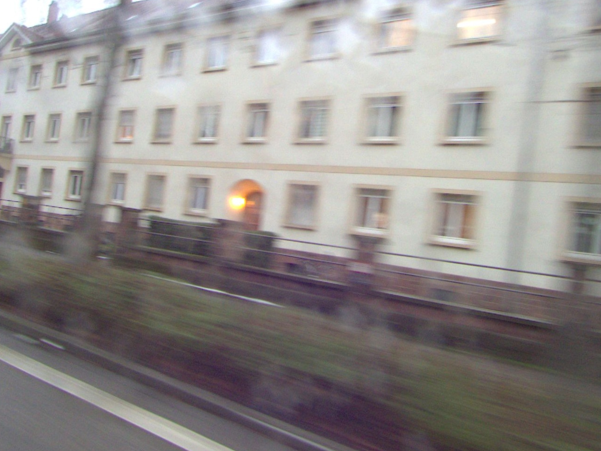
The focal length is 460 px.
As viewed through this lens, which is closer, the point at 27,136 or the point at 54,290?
the point at 54,290

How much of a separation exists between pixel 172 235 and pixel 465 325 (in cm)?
811

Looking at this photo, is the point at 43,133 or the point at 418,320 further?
the point at 43,133

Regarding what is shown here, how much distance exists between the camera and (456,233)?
1405 cm

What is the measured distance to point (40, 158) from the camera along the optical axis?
26.6 m

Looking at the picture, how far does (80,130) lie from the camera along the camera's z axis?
82.9ft

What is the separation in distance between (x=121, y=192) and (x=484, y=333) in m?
19.6

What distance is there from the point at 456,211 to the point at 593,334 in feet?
36.2

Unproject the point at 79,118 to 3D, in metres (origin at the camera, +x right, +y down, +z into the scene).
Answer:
(-11.94, -5.55, 25.13)

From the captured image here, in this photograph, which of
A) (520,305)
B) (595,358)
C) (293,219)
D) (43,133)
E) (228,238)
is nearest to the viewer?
(595,358)

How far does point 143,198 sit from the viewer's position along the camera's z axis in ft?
70.7

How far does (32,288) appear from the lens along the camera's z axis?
628 cm

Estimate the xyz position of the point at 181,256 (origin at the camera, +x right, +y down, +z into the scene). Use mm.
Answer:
(-3018, 765, 11747)

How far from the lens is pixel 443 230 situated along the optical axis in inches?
575

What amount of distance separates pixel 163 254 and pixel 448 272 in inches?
325

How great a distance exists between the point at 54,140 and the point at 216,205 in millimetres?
13425

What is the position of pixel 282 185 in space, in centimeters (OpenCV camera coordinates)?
(-65, -144, 1739)

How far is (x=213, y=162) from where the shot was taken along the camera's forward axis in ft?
63.7

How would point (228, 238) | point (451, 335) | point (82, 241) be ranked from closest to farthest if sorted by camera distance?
point (82, 241), point (451, 335), point (228, 238)

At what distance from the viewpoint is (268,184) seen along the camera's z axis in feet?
58.3

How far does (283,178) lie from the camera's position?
1741 centimetres

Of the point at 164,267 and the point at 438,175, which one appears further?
the point at 438,175

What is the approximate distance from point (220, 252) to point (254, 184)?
783 centimetres
